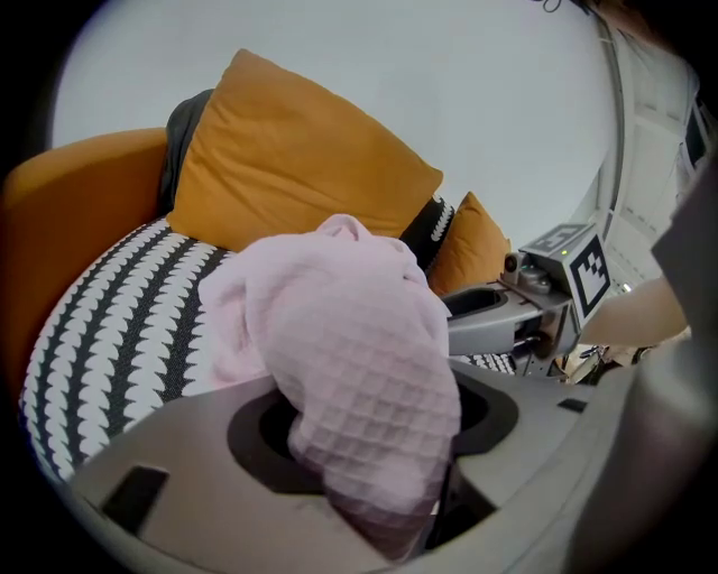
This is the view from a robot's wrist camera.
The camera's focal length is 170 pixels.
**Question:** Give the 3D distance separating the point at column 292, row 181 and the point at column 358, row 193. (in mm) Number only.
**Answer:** 109

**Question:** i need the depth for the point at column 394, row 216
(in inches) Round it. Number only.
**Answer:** 13

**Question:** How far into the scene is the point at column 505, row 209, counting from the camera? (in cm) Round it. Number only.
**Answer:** 63

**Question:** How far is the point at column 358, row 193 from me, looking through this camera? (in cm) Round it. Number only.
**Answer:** 27

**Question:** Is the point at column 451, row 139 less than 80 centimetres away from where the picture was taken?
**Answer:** yes

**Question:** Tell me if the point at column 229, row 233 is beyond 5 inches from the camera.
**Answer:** yes

